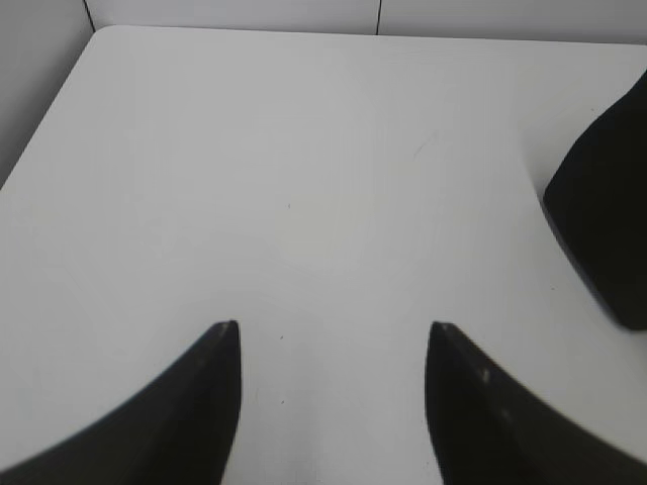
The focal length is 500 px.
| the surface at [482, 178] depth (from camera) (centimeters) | 47.8 |
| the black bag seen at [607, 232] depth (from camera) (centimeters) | 37.4 |
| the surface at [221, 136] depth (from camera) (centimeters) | 49.8 |
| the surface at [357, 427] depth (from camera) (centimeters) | 31.8 |
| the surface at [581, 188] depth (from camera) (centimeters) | 39.8 |
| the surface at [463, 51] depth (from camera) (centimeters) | 63.4 |
